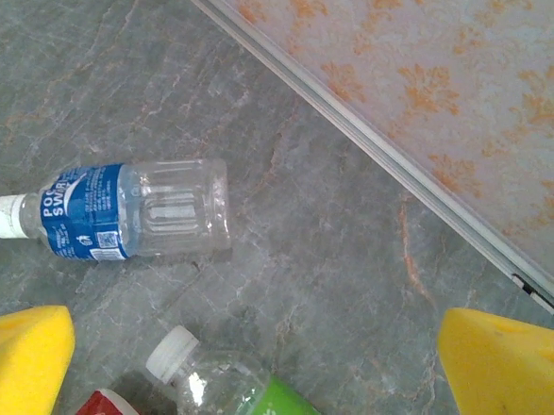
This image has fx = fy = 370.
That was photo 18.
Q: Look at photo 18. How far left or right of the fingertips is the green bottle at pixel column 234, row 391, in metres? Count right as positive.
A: -0.013
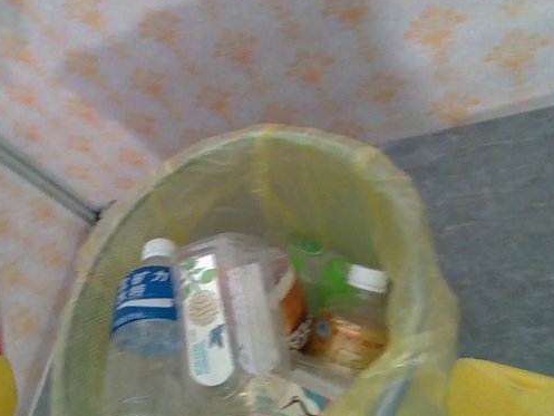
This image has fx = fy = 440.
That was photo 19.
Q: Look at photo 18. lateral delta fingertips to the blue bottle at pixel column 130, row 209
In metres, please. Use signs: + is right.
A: -0.082
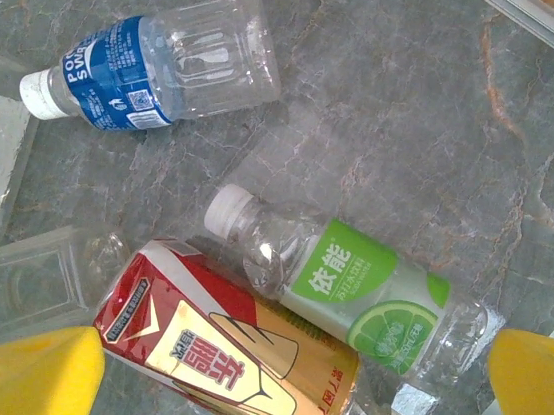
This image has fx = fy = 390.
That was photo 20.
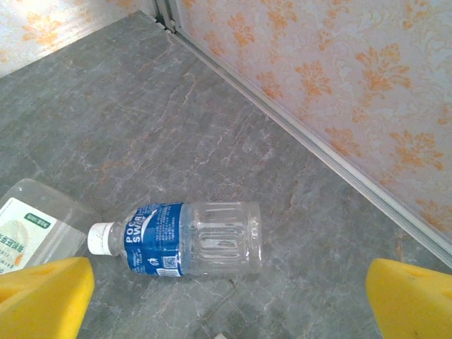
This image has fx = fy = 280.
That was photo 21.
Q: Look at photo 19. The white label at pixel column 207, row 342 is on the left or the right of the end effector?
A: left
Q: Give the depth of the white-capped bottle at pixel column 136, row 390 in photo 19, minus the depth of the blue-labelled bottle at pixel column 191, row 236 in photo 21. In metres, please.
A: 0.039
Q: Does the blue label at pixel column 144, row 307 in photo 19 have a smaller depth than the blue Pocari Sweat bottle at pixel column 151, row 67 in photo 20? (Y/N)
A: N
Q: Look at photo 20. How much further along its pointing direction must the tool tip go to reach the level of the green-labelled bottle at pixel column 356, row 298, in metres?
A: 0.090
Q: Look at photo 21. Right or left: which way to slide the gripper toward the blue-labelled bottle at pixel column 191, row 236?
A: left
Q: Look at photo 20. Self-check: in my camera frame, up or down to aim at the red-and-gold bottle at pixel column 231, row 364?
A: down
